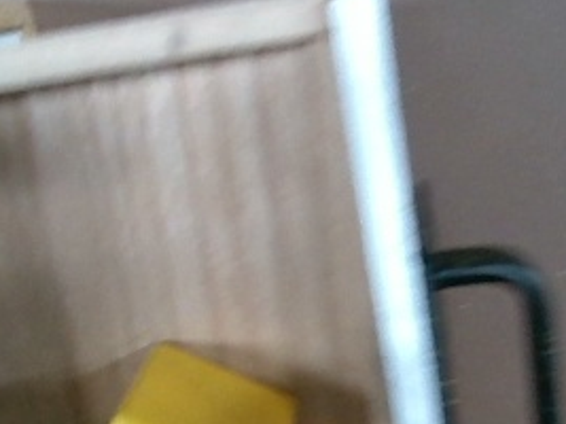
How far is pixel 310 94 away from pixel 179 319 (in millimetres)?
73

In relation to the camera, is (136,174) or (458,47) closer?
(136,174)

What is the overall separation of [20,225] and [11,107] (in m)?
0.033

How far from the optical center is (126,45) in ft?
0.609

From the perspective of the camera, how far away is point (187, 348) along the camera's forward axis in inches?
9.14

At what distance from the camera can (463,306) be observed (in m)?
0.369

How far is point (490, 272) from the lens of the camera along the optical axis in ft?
0.661

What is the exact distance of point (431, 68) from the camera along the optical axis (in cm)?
34.3

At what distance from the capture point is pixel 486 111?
13.56 inches

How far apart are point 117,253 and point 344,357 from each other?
2.69 inches

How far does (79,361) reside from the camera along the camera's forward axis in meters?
0.239

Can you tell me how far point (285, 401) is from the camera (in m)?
0.225

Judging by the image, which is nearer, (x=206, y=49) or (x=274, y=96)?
(x=206, y=49)

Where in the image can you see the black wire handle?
(547, 399)

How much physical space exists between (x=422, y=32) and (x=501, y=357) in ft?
0.499

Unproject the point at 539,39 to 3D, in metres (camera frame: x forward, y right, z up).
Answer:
(0.333, 0.105, 0.071)

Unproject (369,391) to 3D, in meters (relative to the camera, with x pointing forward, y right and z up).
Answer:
(0.225, 0.024, -0.050)

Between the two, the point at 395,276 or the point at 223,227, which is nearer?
the point at 395,276
